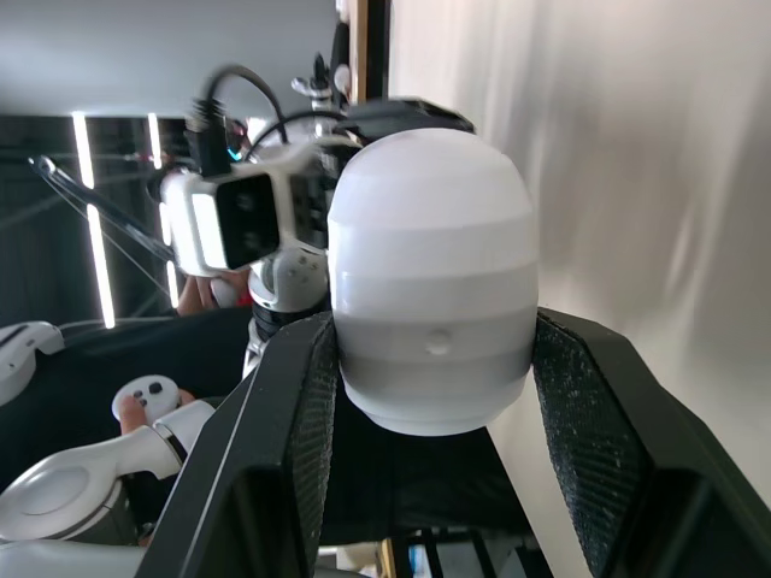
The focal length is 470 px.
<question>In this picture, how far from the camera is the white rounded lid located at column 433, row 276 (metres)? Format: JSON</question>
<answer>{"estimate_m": 0.083}</answer>
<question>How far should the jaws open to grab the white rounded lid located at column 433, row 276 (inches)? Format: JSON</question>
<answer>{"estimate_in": 1.6}</answer>
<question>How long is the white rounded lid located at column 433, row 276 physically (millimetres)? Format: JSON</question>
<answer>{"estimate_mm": 64}</answer>
